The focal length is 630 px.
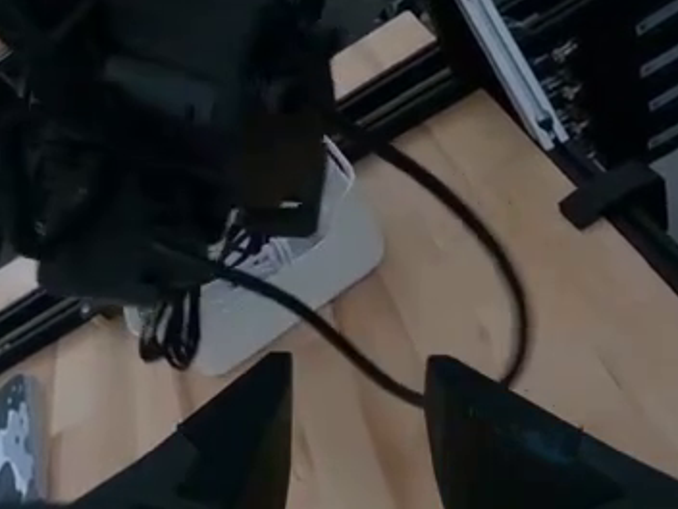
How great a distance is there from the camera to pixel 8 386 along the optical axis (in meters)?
0.583

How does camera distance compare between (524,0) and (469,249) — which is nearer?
(469,249)

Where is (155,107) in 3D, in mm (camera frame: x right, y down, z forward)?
(-59, -47, 199)

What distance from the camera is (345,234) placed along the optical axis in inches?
17.58

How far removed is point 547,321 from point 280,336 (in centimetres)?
19.7

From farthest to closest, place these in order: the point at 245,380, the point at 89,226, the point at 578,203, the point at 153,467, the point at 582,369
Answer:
the point at 578,203 > the point at 582,369 > the point at 89,226 > the point at 245,380 > the point at 153,467

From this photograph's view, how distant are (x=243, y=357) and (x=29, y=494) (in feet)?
0.696

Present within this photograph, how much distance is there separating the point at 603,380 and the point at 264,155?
0.241 meters

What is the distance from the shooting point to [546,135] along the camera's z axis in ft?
1.568

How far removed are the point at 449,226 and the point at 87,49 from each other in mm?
319

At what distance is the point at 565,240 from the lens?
41.9 cm

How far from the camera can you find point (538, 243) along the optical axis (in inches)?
16.78

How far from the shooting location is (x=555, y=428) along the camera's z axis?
77 millimetres

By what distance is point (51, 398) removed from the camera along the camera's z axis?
558 millimetres

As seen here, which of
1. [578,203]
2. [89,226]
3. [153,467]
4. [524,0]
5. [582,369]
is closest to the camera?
[153,467]

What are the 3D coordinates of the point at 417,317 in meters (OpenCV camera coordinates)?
(0.054, 0.044, 0.434)

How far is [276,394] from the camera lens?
85mm

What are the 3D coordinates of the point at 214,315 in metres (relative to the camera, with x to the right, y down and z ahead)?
(-0.088, 0.043, 0.436)

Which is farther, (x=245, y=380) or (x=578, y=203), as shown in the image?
(x=578, y=203)

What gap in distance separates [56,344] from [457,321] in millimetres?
410

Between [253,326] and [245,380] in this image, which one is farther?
[253,326]

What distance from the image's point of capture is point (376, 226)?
45.9 centimetres
